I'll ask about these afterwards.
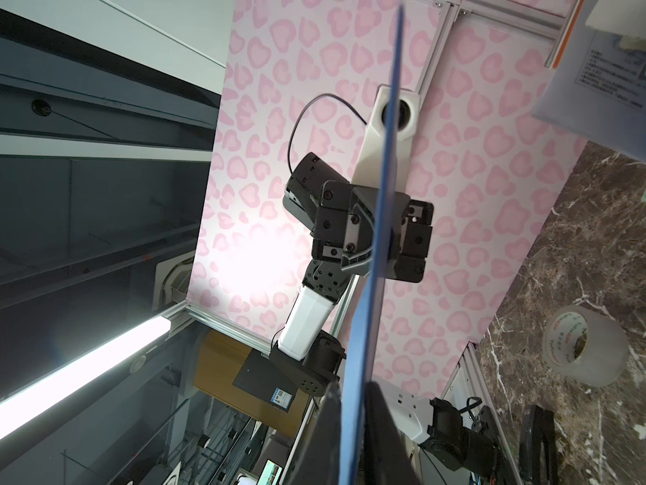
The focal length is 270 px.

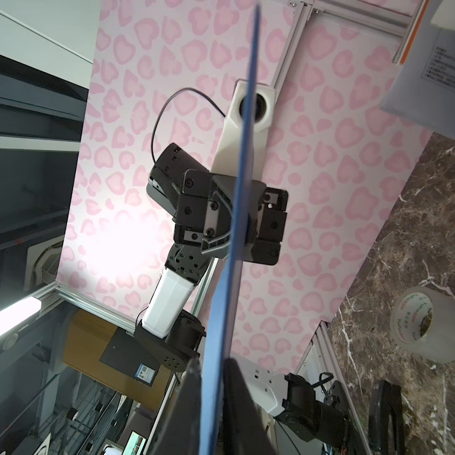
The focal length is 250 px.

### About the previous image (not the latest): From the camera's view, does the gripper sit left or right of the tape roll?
left

